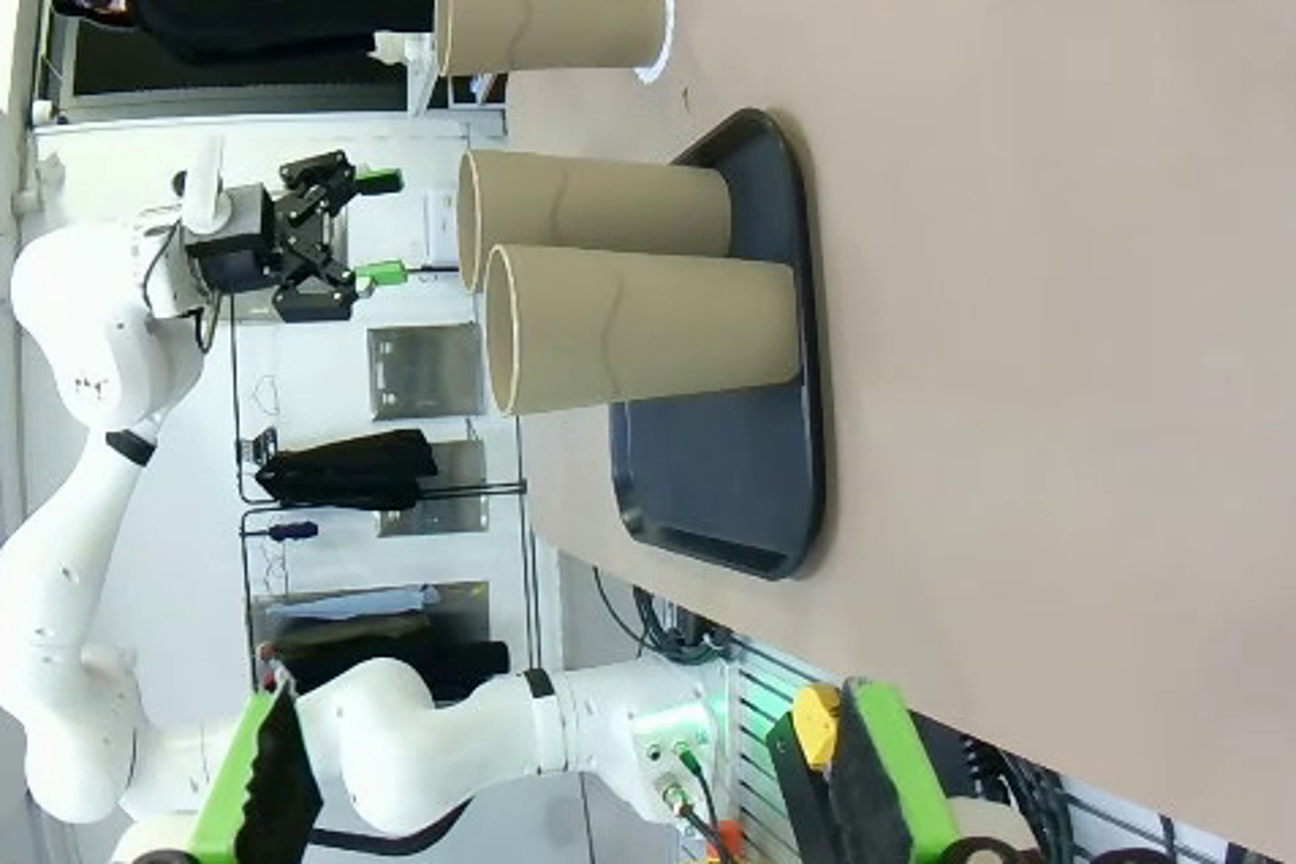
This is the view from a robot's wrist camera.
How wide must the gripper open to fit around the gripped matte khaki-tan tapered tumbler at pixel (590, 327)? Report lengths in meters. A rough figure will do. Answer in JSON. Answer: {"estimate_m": 0.07}
